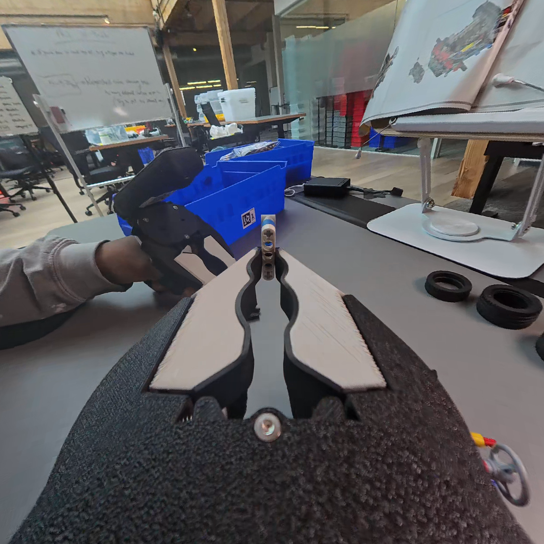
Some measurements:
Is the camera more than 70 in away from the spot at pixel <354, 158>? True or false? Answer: True
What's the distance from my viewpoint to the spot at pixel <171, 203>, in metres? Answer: ~0.284 m
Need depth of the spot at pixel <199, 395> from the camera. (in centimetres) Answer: ~6.2 cm
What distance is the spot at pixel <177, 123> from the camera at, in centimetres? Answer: ~217.2 cm
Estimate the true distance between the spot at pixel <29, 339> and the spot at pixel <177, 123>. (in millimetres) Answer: ~2433 mm
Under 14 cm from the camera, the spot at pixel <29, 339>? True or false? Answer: False
